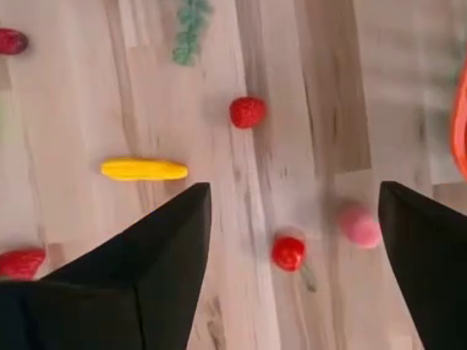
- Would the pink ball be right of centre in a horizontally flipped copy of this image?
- No.
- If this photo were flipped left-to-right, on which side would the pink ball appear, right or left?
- Left.
